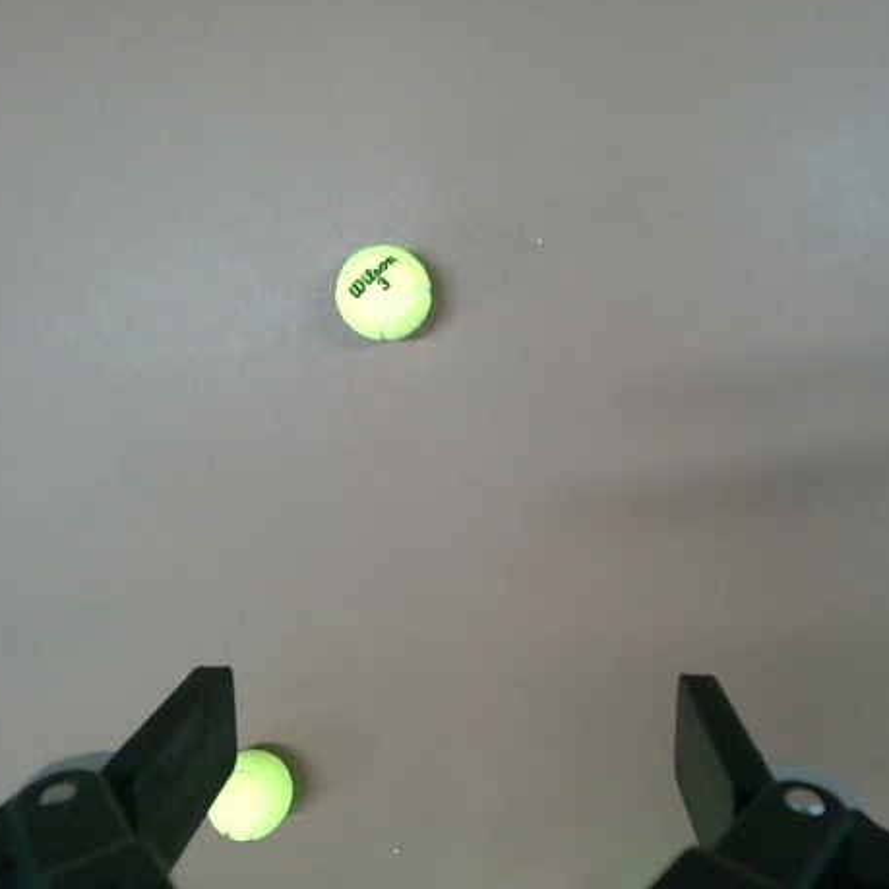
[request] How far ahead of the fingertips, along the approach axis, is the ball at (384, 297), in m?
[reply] 0.371 m more.
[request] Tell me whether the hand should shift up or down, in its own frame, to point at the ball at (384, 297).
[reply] Move up.
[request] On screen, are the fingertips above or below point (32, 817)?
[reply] In the picture, the fingertips are above point (32, 817).
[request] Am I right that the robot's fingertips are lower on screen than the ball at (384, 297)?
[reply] Yes.
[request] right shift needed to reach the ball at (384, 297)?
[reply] No
